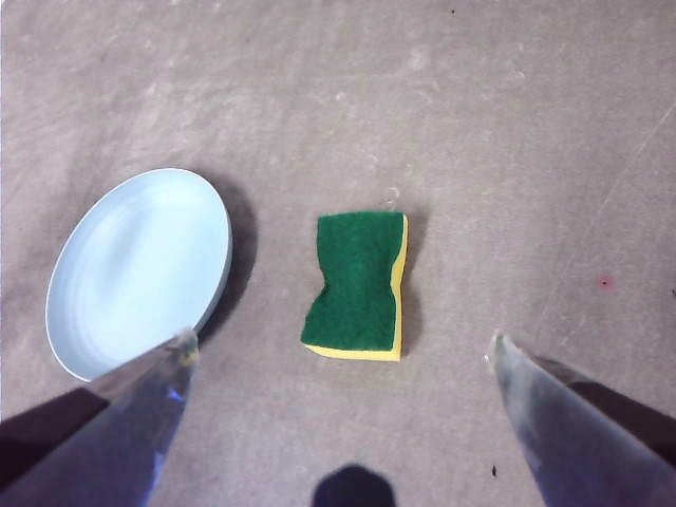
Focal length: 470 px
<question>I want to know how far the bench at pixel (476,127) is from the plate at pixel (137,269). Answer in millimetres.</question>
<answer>~322 millimeters</answer>
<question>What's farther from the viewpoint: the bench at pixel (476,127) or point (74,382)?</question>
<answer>point (74,382)</answer>
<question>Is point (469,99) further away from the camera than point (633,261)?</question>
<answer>yes</answer>
